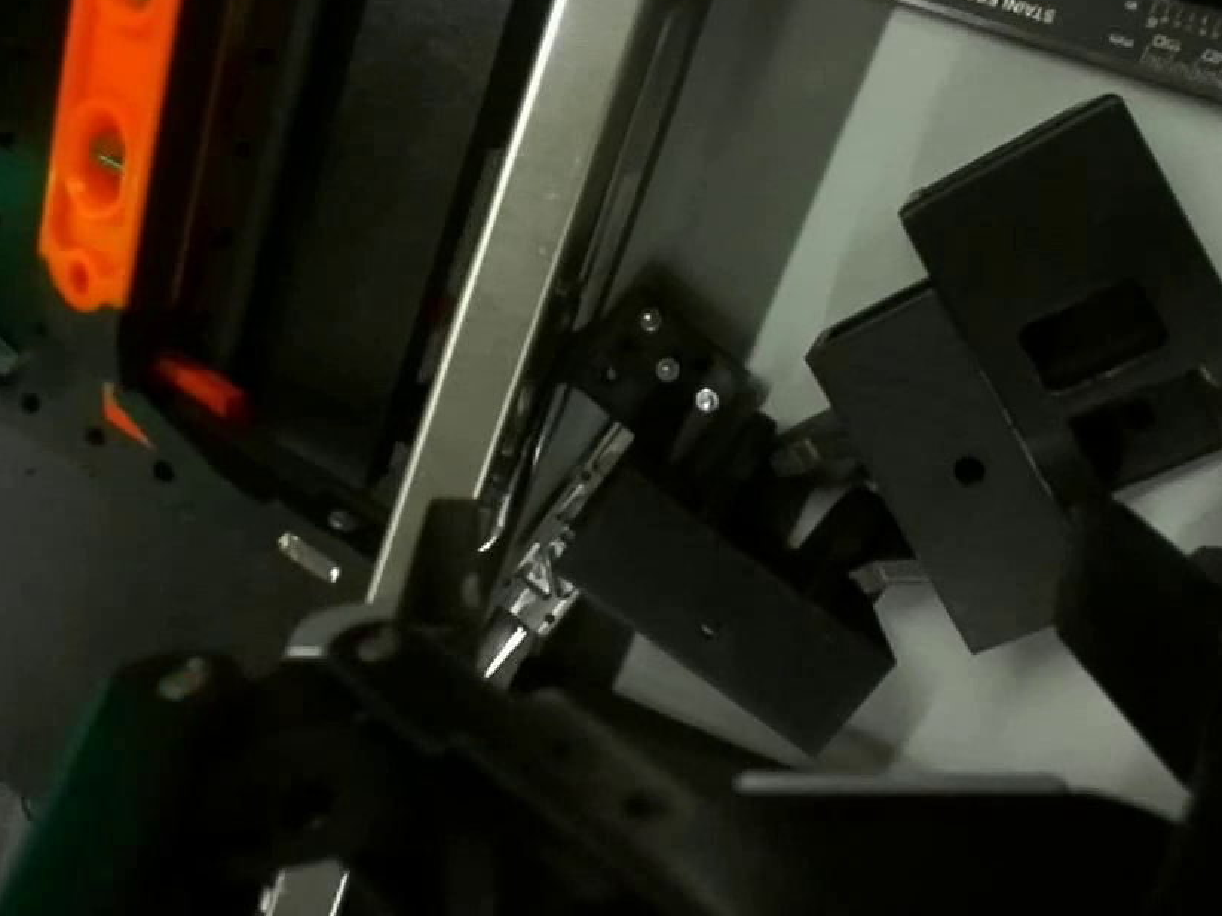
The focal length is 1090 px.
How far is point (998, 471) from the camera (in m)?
0.234
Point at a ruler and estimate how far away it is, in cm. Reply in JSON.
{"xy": [1188, 33], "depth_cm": 22.9}
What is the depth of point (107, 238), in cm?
28.4
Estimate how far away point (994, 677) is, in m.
0.274
